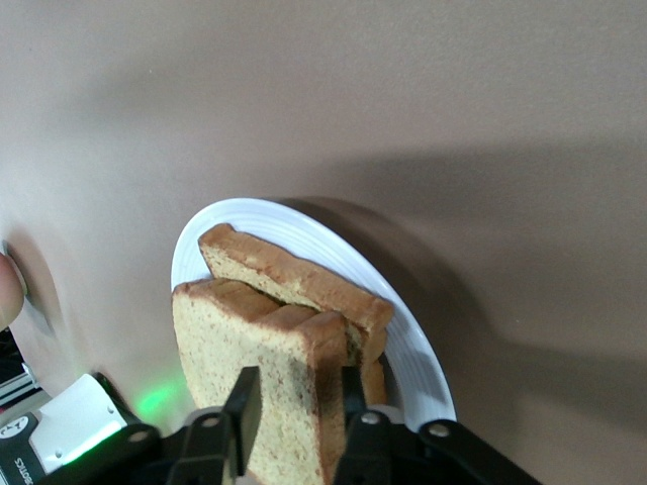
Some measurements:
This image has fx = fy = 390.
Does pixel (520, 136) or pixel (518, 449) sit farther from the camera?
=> Pixel (518, 449)
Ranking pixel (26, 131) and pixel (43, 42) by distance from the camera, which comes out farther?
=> Pixel (26, 131)
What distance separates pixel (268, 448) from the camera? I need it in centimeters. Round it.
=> Roughly 19 cm
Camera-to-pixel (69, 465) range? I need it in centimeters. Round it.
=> Roughly 10 cm
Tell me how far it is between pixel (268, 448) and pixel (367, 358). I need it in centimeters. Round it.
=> Roughly 7 cm
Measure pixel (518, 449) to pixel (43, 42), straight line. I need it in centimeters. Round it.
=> Roughly 50 cm
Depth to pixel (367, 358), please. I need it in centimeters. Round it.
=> Roughly 17 cm
